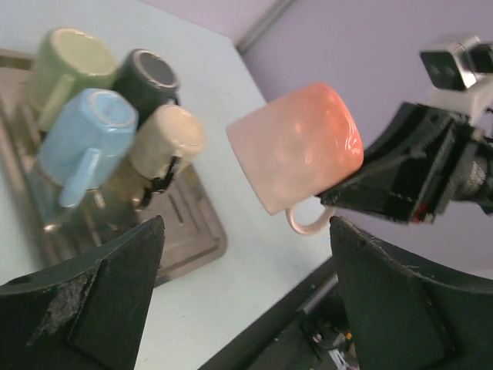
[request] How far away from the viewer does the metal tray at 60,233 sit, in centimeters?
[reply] The camera is 32.6 centimeters from the metal tray at 60,233.
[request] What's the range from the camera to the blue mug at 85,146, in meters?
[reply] Roughly 0.304 meters.
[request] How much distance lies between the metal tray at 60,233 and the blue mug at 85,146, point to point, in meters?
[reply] Approximately 0.101 meters.
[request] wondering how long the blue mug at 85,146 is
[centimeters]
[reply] I'd say 12.7 centimeters.
